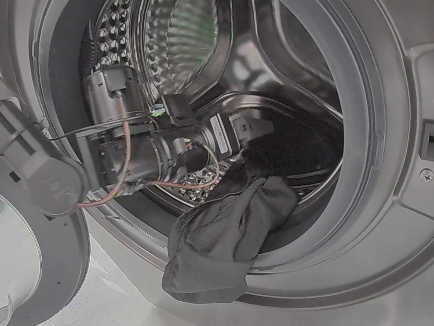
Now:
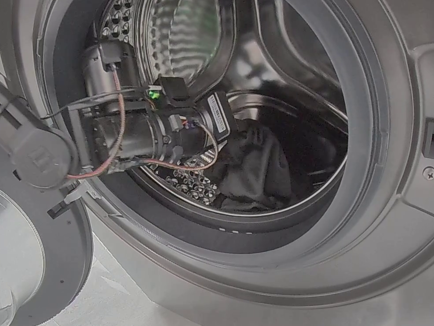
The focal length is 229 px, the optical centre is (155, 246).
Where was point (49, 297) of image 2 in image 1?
[46, 298]
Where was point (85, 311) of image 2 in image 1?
[83, 312]
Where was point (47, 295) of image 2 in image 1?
[44, 296]
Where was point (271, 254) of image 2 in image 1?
[267, 256]
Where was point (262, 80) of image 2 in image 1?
[259, 82]
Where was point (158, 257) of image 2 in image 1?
[155, 258]
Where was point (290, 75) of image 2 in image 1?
[287, 76]
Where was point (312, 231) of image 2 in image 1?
[308, 234]
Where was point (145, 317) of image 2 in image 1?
[143, 318]
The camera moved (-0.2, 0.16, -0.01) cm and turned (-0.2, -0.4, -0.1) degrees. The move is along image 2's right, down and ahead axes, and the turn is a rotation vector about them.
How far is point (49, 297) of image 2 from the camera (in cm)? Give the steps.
Same point in image 1: (46, 298)
Lens distortion: too large to triangulate
Estimated depth ≈ 42.3 cm
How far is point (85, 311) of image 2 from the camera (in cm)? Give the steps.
Same point in image 1: (83, 312)
Lens distortion: small
Corrected for the turn = (83, 312) rotated by (0.2, 0.4, 0.1) degrees = (85, 311)
Parallax in x = 85 - 85 = 0 px, too small to triangulate
Estimated depth ≈ 78.5 cm
